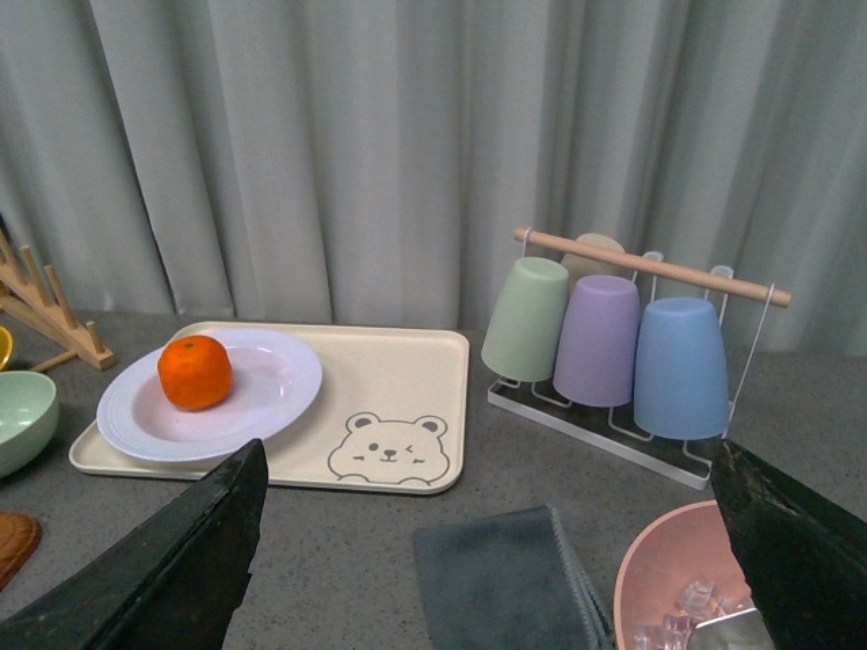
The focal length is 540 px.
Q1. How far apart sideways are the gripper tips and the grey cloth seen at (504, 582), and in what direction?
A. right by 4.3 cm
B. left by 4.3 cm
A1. A

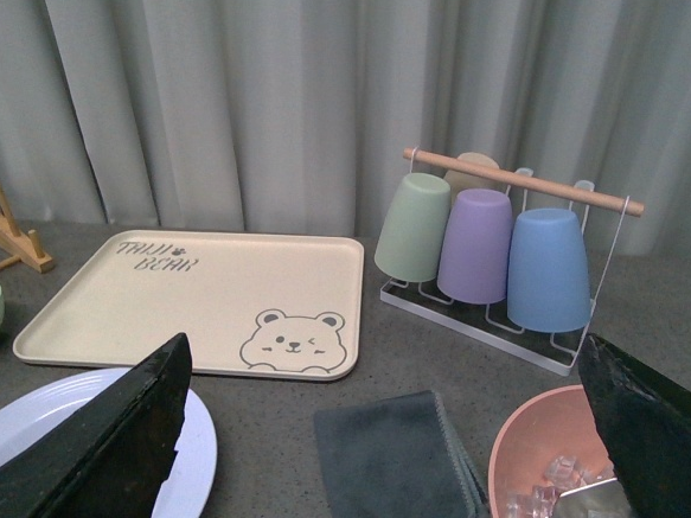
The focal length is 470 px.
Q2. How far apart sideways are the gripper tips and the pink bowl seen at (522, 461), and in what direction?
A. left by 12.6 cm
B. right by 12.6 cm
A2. B

